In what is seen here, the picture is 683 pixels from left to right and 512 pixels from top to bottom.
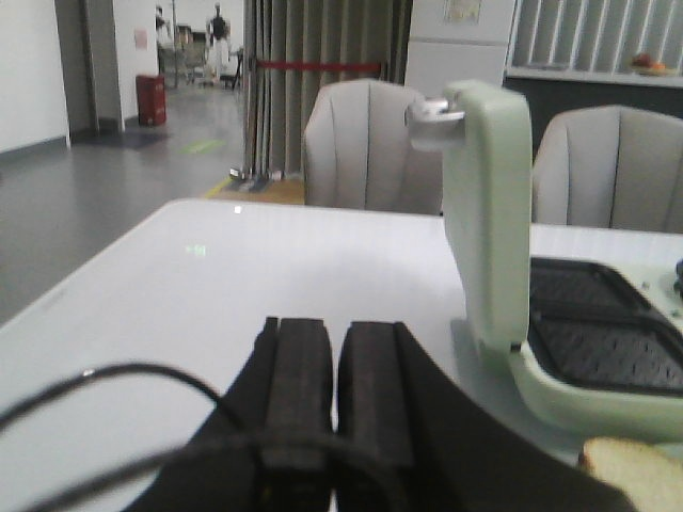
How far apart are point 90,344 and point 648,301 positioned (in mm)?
517

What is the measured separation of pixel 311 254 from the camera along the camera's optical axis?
71.9 cm

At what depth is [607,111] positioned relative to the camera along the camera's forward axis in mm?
1362

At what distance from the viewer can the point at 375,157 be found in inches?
69.45

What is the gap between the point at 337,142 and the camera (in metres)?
1.71

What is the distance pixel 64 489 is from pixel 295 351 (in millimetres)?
317

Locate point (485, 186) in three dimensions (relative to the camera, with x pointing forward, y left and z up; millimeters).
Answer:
(325, -88, 29)

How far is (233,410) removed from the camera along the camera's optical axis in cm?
7.9

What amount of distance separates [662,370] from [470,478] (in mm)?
407

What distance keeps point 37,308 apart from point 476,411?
56.3 centimetres

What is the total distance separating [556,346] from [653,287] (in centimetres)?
17.3

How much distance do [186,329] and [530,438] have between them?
0.33 m

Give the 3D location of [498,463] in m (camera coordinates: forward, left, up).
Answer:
(0.068, -0.020, -0.030)

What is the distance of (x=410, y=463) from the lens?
0.254 feet

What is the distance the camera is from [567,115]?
1.35 meters

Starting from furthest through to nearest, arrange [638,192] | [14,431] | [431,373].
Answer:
[638,192], [14,431], [431,373]

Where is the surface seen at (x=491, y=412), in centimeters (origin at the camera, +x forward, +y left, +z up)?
(42.4, -12.0, -14.5)

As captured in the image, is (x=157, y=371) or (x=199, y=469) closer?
(x=199, y=469)

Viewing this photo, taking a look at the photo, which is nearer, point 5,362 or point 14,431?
point 14,431

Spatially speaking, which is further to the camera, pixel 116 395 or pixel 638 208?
pixel 638 208

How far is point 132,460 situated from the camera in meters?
0.36

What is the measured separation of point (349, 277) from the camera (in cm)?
65.5

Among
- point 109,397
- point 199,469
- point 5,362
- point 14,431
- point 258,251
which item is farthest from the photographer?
point 258,251
